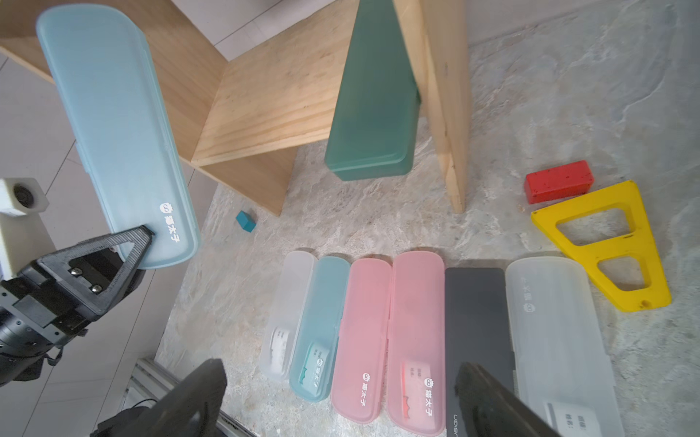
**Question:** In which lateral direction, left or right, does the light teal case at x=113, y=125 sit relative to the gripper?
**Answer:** The light teal case at x=113, y=125? left.

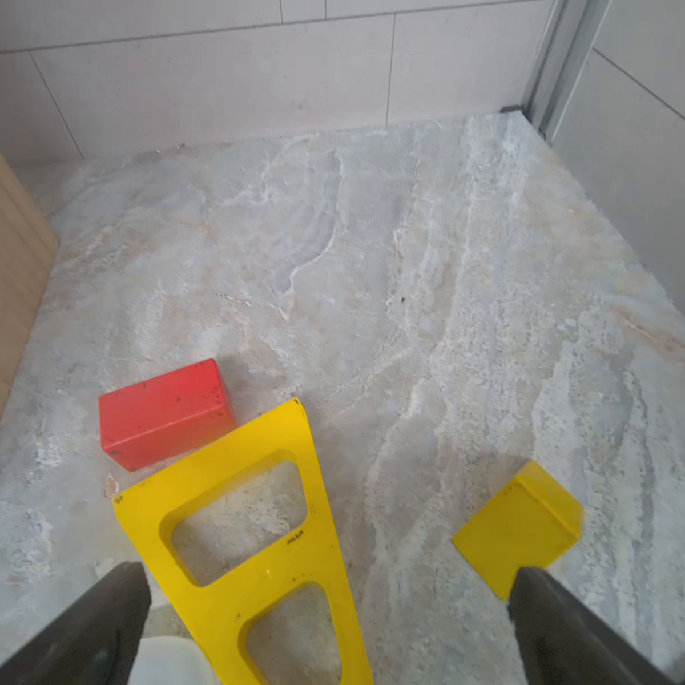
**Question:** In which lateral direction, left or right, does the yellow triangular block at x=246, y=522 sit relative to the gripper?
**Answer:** The yellow triangular block at x=246, y=522? left.

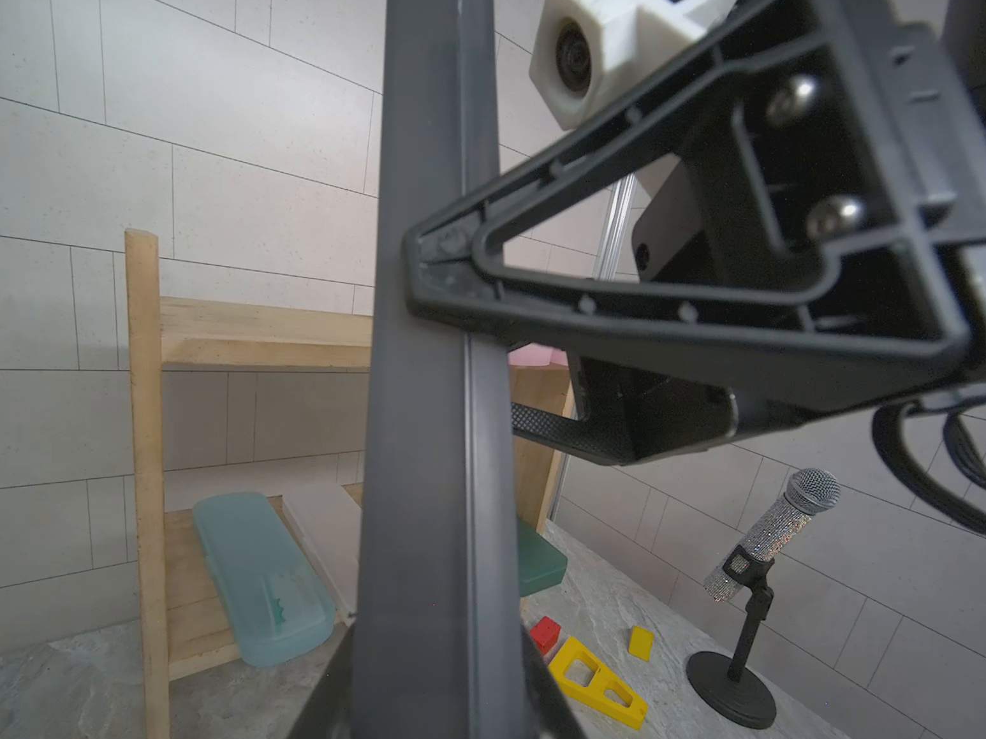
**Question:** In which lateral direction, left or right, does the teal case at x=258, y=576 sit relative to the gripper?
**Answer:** The teal case at x=258, y=576? left.

